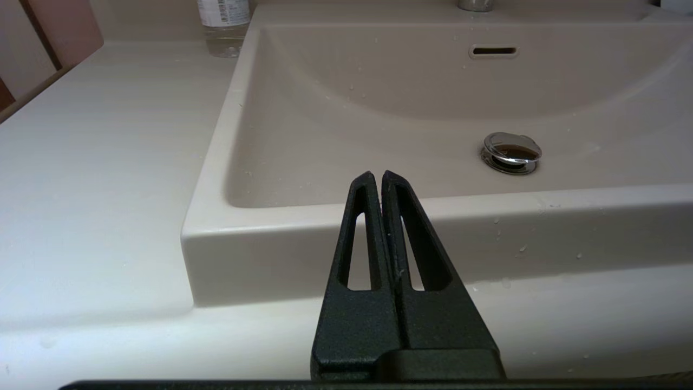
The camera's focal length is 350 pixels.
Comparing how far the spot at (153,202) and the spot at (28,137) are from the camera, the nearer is the spot at (153,202).
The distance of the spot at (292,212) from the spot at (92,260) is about 0.146 m.
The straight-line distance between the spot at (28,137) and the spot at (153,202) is 0.171 m.
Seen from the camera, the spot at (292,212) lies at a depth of 0.173 m.
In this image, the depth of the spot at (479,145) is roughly 0.458 m.
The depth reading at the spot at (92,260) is 0.220 m.
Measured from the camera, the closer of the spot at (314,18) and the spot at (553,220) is the spot at (553,220).
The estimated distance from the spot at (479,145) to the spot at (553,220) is 0.296 m.
